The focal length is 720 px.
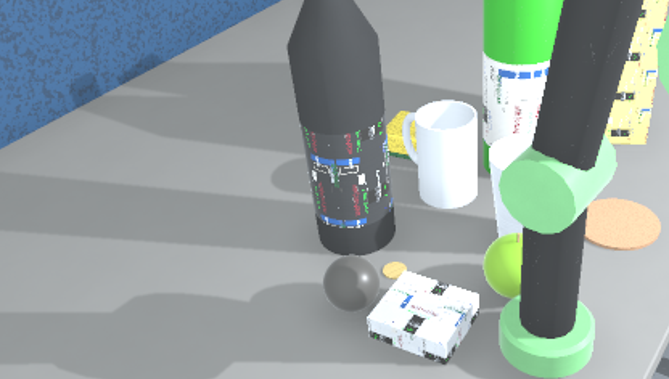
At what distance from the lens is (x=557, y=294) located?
0.58m

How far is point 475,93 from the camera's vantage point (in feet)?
3.50

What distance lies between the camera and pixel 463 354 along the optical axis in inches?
25.87

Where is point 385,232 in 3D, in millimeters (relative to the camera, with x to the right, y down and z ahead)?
(57, 47, 790)

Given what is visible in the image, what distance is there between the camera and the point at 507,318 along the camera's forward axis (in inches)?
25.16

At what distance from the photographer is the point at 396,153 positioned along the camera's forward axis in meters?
0.94

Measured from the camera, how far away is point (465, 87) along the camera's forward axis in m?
1.09

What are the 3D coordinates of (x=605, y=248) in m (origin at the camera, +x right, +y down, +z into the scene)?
(0.289, 0.062, 0.751)

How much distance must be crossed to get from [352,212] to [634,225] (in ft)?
1.01

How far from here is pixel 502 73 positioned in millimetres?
799

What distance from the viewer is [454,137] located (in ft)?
2.58

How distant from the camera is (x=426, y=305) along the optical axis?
676 mm

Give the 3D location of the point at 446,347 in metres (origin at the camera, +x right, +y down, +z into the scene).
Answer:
(0.101, 0.142, 0.637)
